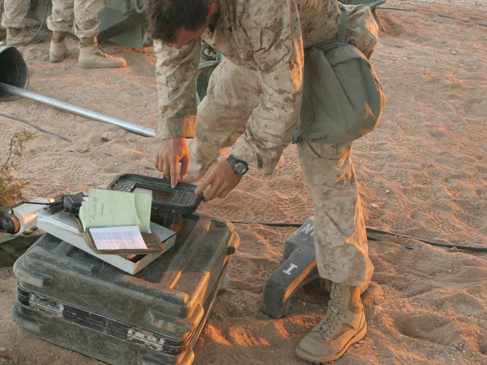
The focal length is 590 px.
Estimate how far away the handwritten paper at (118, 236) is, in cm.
218.6
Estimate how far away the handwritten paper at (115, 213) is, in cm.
228.7
